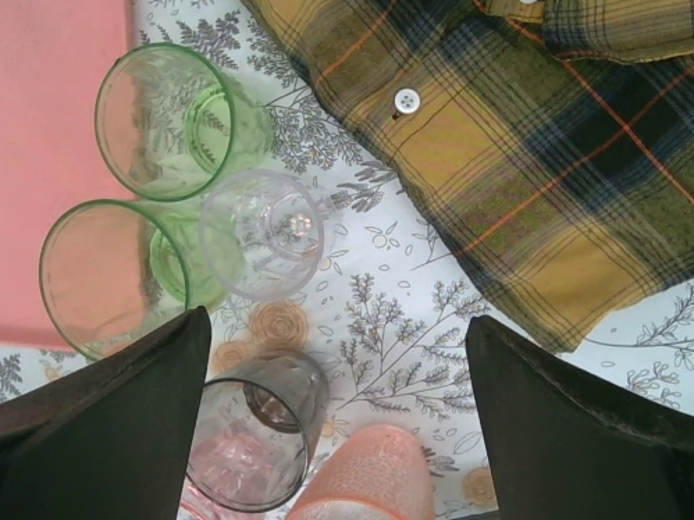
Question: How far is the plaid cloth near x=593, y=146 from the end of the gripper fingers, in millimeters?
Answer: 173

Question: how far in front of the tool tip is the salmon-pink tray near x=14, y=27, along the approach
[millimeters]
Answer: 254

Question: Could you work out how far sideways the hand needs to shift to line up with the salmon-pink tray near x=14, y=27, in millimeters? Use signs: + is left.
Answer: 211

